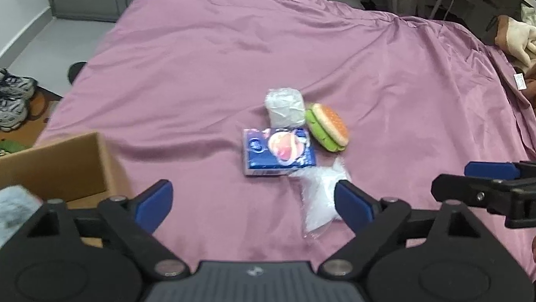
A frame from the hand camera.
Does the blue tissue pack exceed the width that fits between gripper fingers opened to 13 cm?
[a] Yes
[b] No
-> b
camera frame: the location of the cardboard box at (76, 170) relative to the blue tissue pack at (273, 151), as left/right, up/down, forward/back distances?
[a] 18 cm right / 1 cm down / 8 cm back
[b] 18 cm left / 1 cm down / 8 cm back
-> b
